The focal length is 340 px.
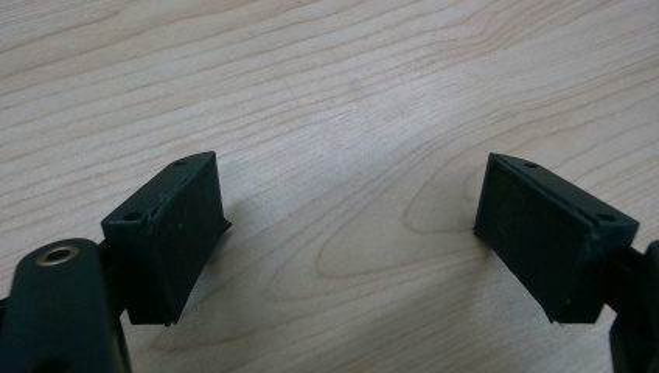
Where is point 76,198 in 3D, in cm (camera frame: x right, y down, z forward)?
(-7.8, 0.4, 10.3)

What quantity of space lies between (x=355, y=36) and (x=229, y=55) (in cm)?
4.9

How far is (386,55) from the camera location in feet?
0.42

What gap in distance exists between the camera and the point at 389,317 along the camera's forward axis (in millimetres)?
90

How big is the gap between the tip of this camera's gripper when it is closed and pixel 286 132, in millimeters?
35

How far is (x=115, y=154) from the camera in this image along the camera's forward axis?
109mm

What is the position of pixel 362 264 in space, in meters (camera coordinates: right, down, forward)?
(0.010, 0.022, 0.096)

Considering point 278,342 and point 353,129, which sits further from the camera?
point 353,129

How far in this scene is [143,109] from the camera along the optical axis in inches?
4.57

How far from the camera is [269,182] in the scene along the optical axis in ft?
0.35

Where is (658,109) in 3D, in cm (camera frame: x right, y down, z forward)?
(11.6, -2.7, 11.8)

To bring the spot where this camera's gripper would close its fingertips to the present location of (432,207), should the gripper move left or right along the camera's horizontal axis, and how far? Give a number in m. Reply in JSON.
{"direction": "right", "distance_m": 0.021}

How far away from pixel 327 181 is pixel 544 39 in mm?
105

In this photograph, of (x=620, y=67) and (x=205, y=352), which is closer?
(x=205, y=352)

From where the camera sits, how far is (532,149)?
0.11 metres

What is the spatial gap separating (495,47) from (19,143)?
6.78 inches

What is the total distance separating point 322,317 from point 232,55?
98mm

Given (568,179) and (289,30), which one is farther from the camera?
(289,30)

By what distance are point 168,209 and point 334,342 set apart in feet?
0.18

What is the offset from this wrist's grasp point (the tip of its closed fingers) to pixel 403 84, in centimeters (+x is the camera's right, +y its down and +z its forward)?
(1.7, -4.3, 0.9)

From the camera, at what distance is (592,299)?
64mm

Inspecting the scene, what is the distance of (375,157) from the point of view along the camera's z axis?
0.11 m

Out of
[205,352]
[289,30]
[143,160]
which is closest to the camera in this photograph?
[205,352]

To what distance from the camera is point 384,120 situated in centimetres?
11.5

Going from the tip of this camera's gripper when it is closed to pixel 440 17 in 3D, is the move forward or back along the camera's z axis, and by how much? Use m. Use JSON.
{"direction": "forward", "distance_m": 0.023}

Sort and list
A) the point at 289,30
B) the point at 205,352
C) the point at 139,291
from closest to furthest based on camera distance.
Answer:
the point at 139,291 → the point at 205,352 → the point at 289,30

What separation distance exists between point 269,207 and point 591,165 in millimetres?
105
